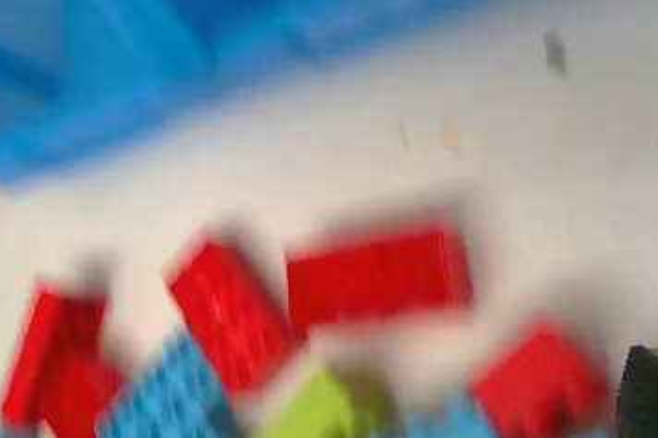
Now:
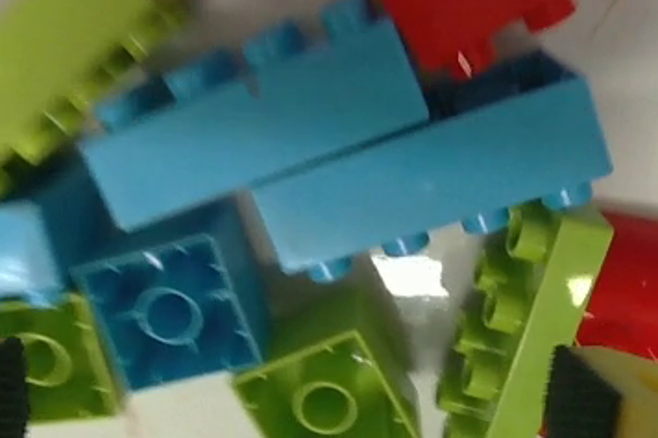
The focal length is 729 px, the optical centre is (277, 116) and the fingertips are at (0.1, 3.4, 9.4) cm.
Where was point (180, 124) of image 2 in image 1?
out of view
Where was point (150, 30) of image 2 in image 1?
[357, 423]
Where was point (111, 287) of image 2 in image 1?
out of view
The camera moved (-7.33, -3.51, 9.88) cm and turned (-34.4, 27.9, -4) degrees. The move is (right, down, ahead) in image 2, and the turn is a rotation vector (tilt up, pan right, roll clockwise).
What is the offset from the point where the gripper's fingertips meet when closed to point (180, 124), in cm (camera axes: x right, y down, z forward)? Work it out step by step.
In image 1: out of view, so can't triangulate
Estimated depth: about 13.5 cm
Right of the camera = (x - centre x) * depth / focal length = (180 - 277) * 13.5 / 729 = -1.8 cm
Down from the camera = (y - centre y) * depth / focal length = (124 - 116) * 13.5 / 729 = 0.1 cm
From the fingertips = (right, down, depth) - fingertips = (-1.8, 0.1, 13.5) - (0.1, 3.4, 9.4) = (-1.9, -3.3, 4.1) cm
Between the fingers? no
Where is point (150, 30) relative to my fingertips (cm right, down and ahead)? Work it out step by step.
In image 1: (357, 423)
Lens distortion: small
Without the rotation = (357, 423) rotated by (34.4, -27.9, 4) degrees = (-24, -45)
Disparity in x = -24 - 150 = -174 px
Pixels from centre = -24 - 277 = -301 px
Depth = (focal length * move right - pixels from centre * move ahead) / disparity = (729 * (-7.33) - (-301) * 9.88) / (-174) = (-5343.57 - (-2973.88)) / (-174) = -2369.69 / (-174) = 13.6 cm
Right of the camera = (x - centre x) * depth / focal length = (150 - 277) * 13.6 / 729 = -2.4 cm
Down from the camera = (y - centre y) * depth / focal length = (30 - 116) * 13.6 / 729 = -1.6 cm
From the fingertips = (right, down, depth) - fingertips = (-2.4, -1.6, 13.6) - (0.1, 3.4, 9.4) = (-2.5, -5.0, 4.2) cm
Between the fingers? no
